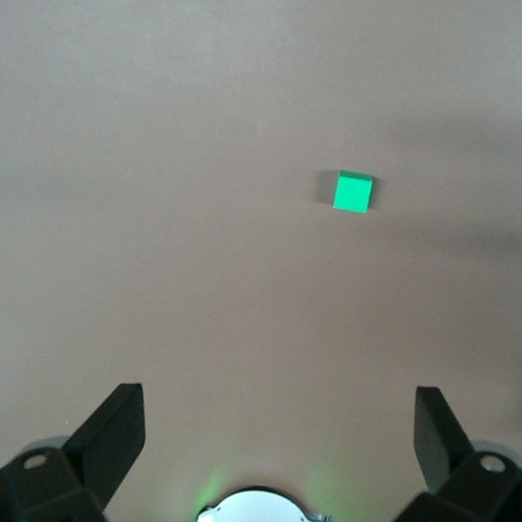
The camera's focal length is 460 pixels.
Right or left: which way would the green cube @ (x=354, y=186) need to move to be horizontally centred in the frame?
left
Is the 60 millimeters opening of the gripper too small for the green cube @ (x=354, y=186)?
no
